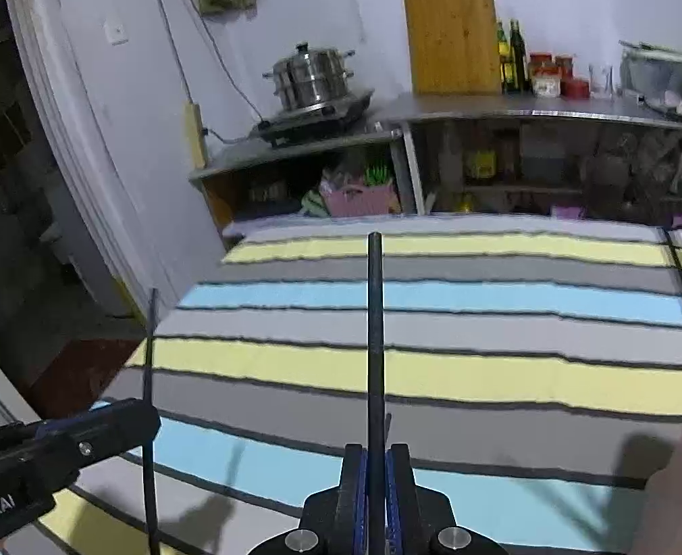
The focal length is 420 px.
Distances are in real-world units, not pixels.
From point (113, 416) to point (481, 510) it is 19.8 centimetres.
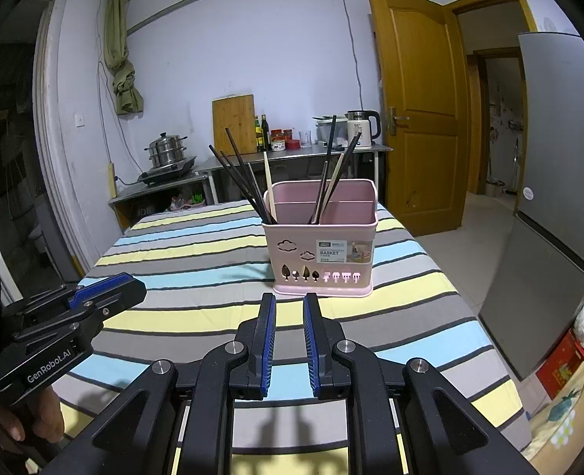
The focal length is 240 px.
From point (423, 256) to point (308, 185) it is 22.9 centimetres.
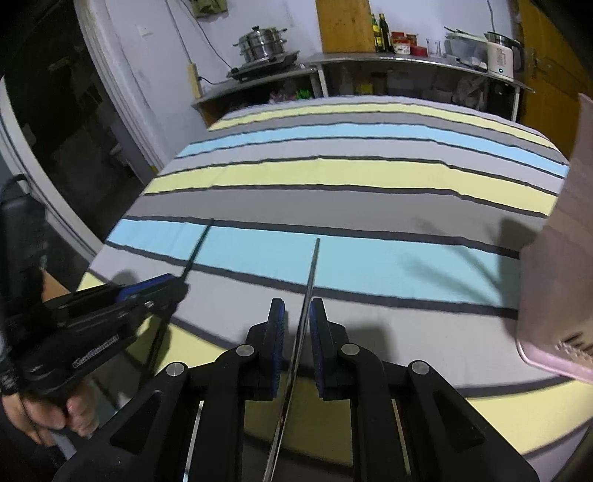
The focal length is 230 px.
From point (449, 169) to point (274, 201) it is 18.2 centimetres.
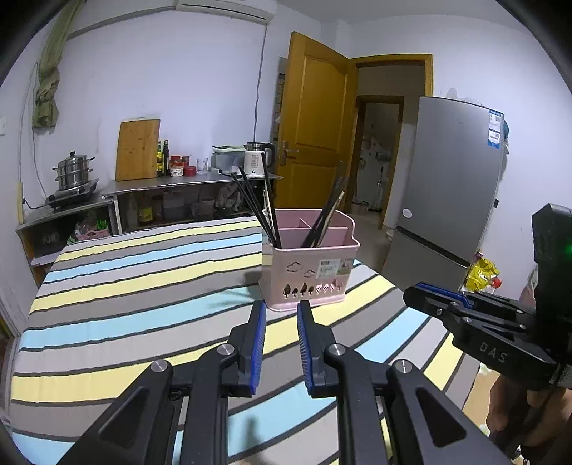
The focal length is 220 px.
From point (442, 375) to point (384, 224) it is 306.1 centimetres.
